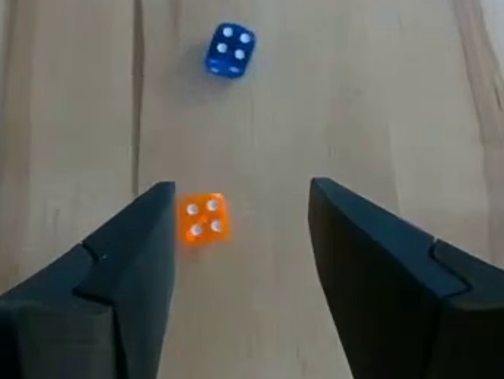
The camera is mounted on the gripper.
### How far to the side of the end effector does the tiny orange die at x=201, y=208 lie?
0.5 inches to the left.

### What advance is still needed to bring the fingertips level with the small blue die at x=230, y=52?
2.2 inches.

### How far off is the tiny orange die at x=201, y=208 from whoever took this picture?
5.8 inches.

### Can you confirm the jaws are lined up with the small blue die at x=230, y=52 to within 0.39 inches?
No.

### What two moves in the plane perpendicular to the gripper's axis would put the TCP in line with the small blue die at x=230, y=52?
0.1 inches to the left, 0.9 inches up.

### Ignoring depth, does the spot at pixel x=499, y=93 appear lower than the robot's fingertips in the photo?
No.

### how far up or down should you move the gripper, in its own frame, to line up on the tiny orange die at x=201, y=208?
0.8 inches down.

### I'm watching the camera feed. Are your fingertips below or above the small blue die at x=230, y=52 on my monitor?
Below.

